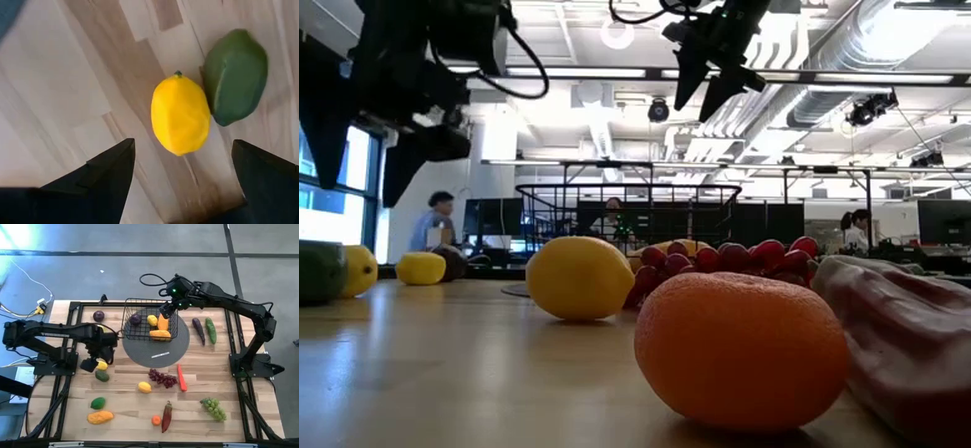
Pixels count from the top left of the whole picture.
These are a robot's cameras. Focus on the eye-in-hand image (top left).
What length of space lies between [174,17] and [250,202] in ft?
0.495

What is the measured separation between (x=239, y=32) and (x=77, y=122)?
0.161 metres

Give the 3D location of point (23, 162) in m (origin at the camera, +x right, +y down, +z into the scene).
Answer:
(-0.120, 0.049, 0.205)

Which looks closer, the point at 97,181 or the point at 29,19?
the point at 97,181

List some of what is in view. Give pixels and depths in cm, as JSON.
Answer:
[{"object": "green fruit", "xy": [235, 76], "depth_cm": 14.4}, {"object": "yellow lemon", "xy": [180, 115], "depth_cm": 15.0}]

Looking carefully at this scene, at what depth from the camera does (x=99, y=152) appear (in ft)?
0.674

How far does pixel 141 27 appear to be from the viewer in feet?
0.566

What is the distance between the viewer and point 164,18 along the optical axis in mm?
171

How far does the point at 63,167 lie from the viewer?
0.208 m

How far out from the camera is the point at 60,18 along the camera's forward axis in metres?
0.168

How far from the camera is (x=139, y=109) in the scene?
194 millimetres

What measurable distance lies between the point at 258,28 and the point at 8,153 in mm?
260

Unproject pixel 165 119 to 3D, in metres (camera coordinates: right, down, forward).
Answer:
(0.013, 0.005, 0.153)

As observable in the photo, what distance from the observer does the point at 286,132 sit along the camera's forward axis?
212mm

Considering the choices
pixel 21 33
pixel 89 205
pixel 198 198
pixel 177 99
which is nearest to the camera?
pixel 89 205

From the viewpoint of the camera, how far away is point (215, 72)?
15.4cm

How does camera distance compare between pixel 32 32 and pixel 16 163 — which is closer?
pixel 32 32

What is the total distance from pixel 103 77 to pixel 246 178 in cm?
14.2
